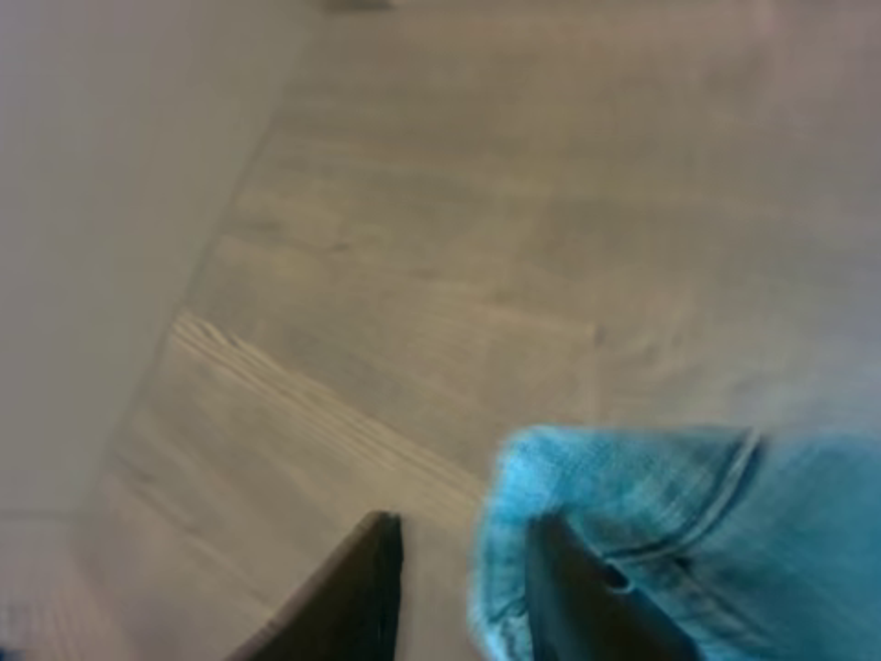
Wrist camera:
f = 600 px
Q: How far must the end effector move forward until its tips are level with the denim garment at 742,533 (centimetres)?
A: Close to 14.5 centimetres.
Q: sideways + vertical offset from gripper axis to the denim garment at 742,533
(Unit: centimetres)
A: Move 13.3 centimetres right and 13.5 centimetres down.
